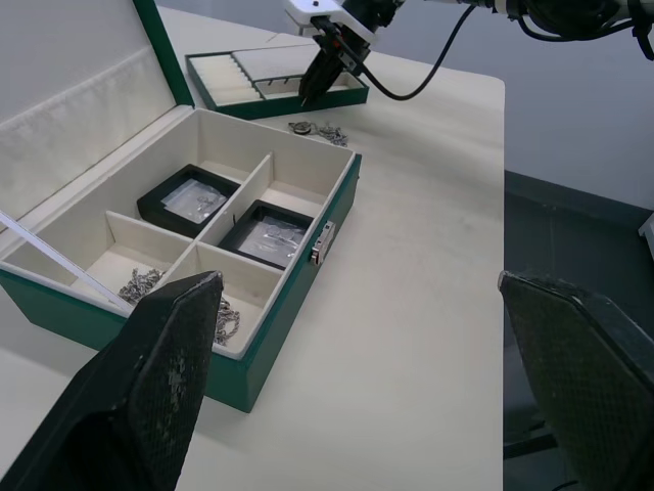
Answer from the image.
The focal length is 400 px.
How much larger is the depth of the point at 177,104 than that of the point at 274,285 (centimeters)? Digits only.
10.1

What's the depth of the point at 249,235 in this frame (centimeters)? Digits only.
34.1

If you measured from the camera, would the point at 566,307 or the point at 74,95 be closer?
point at 566,307

